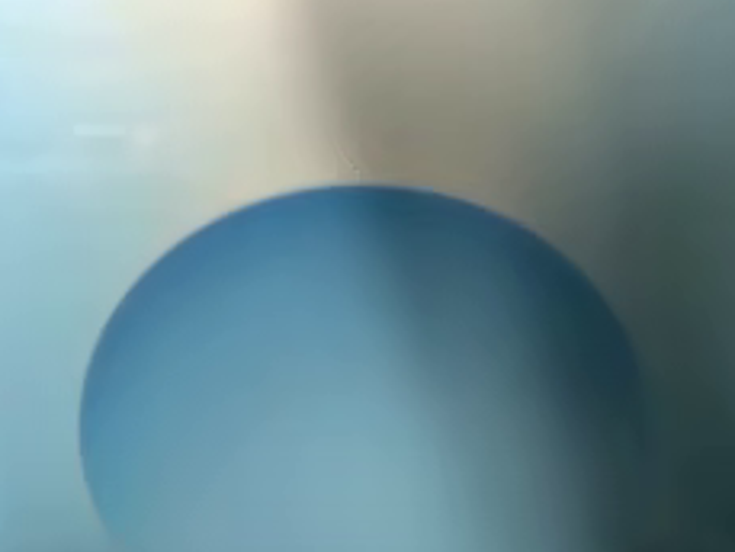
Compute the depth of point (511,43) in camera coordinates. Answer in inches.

around 2.7in

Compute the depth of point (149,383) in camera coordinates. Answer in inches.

around 3.0in

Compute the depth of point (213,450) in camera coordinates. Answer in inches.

around 3.1in

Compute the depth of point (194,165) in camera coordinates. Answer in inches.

around 2.8in

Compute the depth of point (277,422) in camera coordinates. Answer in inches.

around 3.1in

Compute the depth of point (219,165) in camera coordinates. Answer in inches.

around 2.8in

